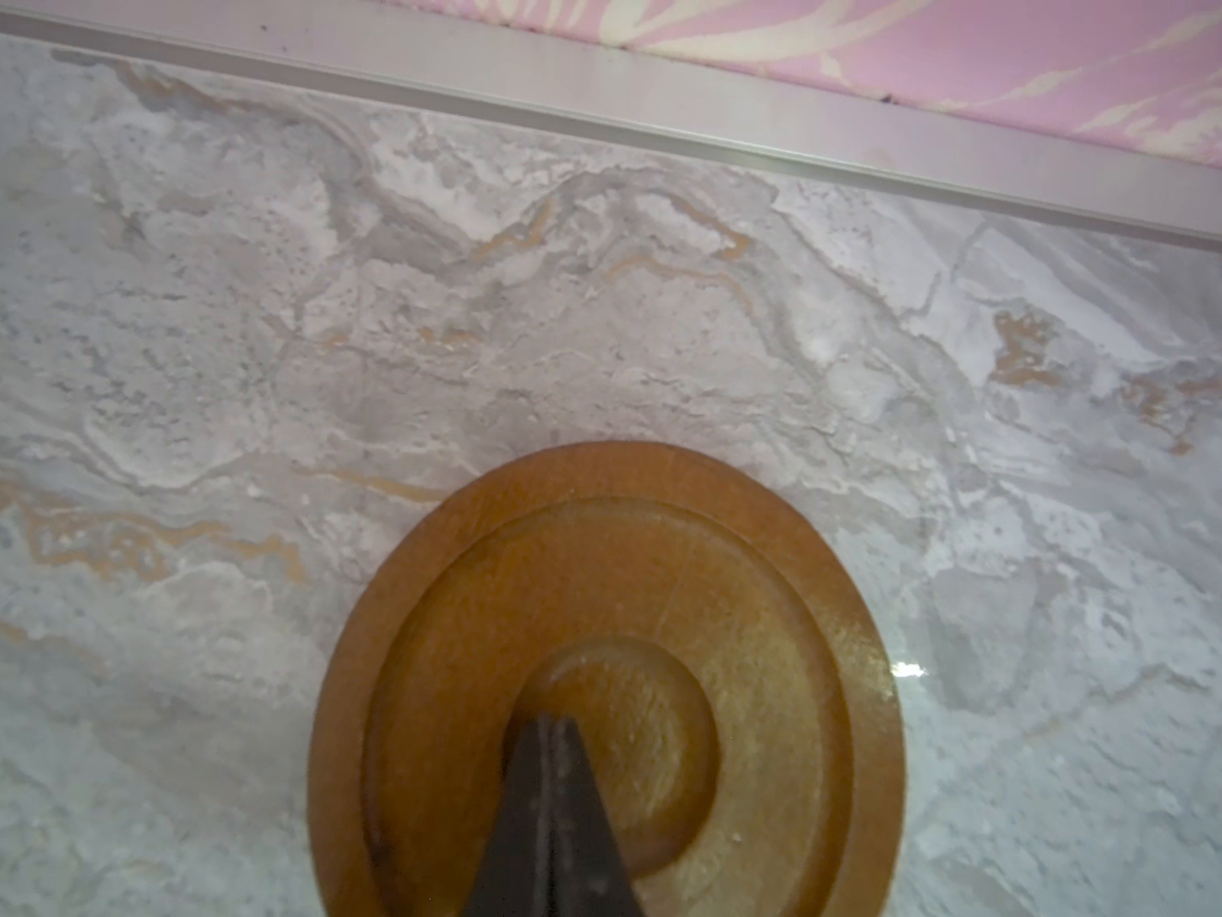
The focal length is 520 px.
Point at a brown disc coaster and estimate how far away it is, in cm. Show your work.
Position in the image: (615, 587)
Endpoints: (325, 679), (893, 679)
Apparent size = 893 - 325 = 568 px
Physical size ≈ 10.5 cm
Depth = focal length × physical size / apparent size = 520 × 10.5 / 568 = 9.6 cm
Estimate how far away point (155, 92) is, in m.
0.112
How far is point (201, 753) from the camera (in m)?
0.098
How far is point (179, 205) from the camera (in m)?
0.109
